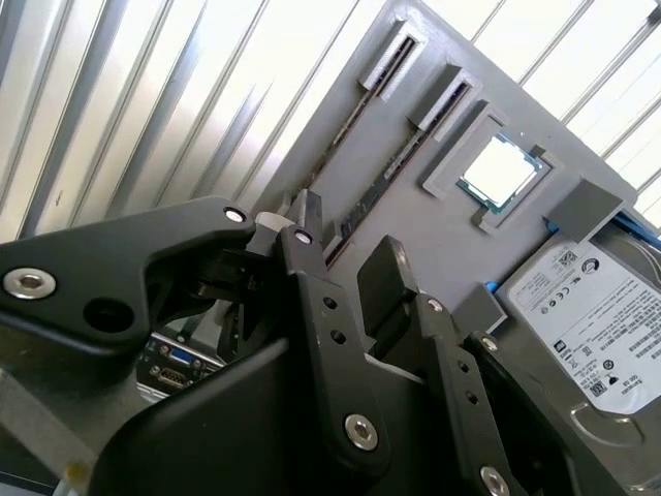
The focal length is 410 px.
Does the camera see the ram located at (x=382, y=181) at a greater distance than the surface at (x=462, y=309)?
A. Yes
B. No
B
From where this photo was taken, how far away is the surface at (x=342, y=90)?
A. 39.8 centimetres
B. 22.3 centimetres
B
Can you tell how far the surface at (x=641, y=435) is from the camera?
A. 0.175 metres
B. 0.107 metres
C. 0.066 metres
A
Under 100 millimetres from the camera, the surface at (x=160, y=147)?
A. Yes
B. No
B
